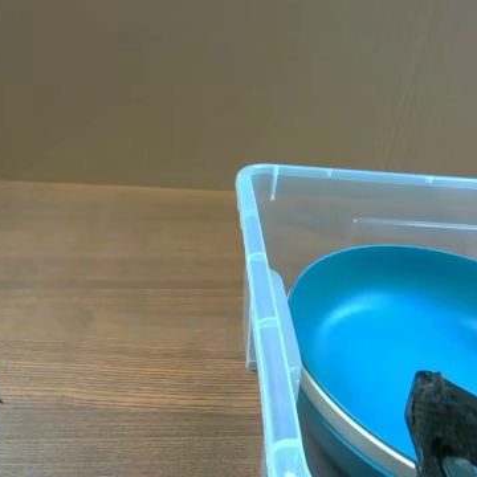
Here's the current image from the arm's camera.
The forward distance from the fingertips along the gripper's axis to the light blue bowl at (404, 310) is 20.8 cm.
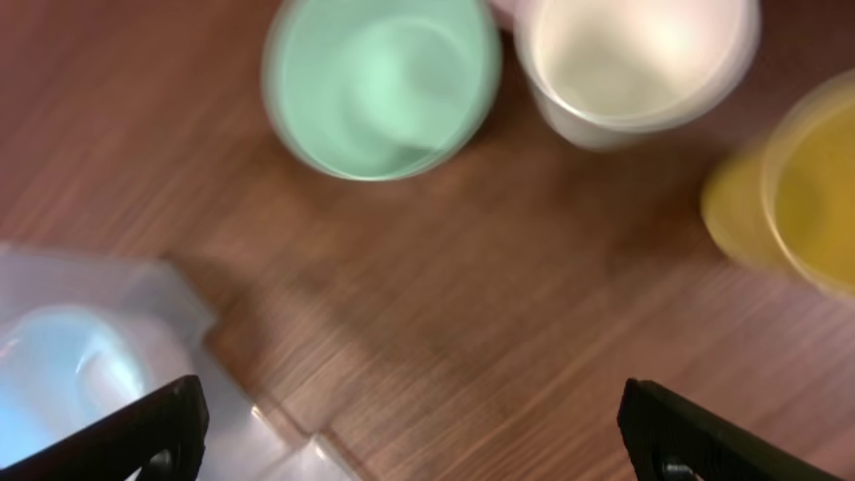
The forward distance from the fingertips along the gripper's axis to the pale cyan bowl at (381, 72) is 21.8 cm.
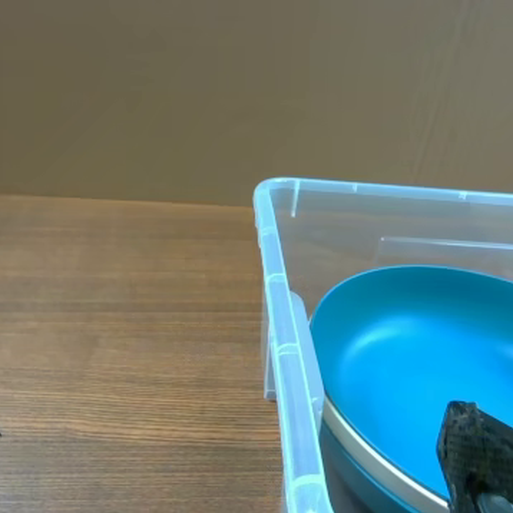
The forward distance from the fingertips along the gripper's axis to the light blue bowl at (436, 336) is 20.9 cm.
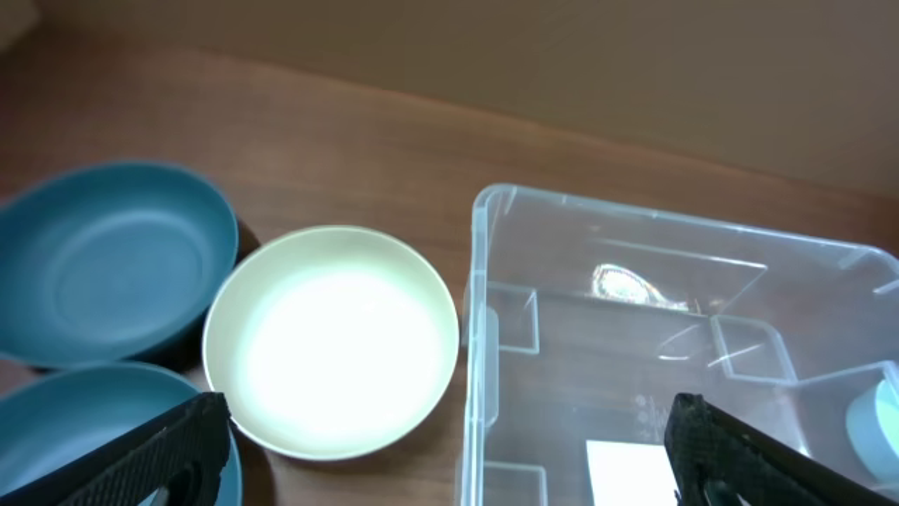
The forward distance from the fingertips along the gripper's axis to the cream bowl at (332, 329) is 26.9 cm.
